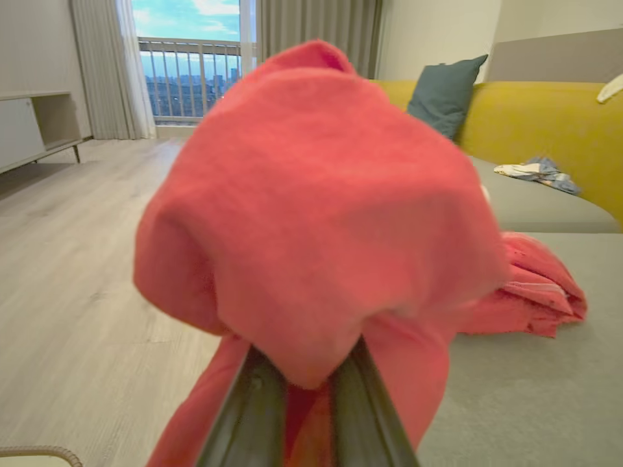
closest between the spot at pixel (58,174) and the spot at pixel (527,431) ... The spot at pixel (527,431)
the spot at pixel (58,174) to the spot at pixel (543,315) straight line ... 260 centimetres
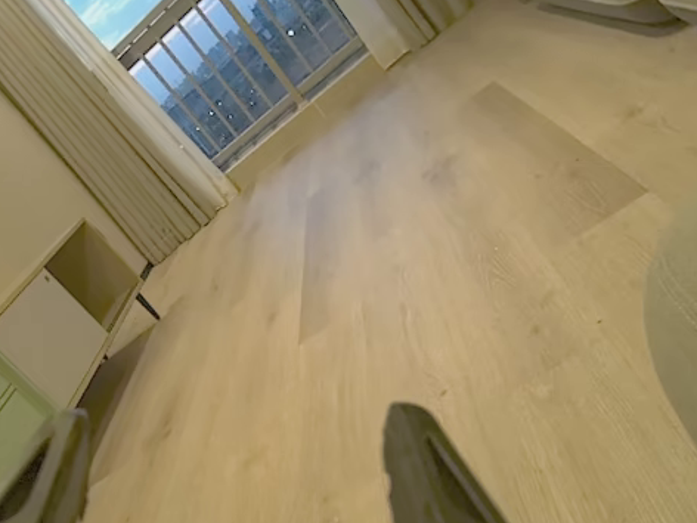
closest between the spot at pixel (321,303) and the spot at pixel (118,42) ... The spot at pixel (321,303)
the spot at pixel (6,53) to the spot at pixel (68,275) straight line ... 164 centimetres
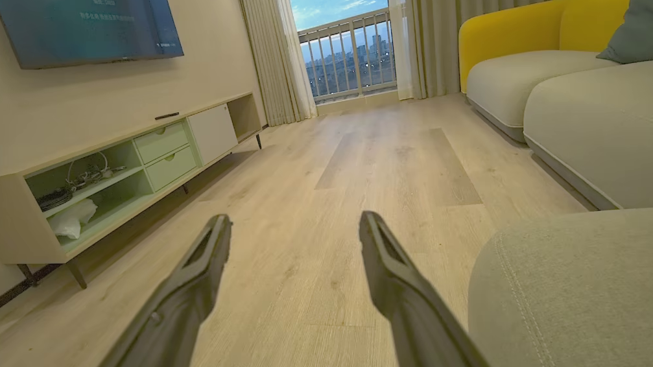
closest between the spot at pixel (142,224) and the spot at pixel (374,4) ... The spot at pixel (142,224)
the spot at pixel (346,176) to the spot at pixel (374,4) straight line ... 267 centimetres
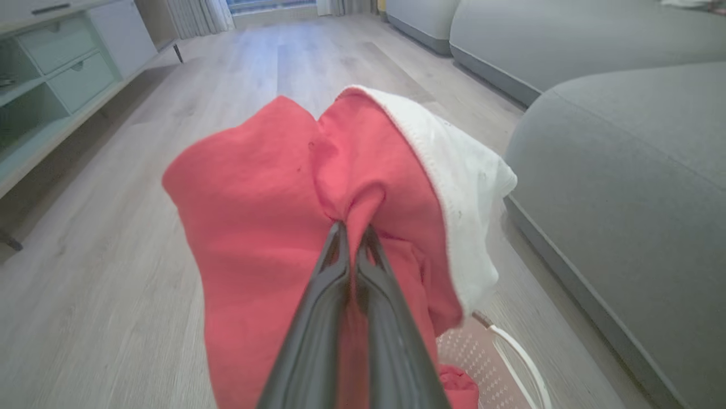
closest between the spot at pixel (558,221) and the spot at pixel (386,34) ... The spot at pixel (558,221)
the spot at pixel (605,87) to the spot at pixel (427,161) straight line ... 52 centimetres
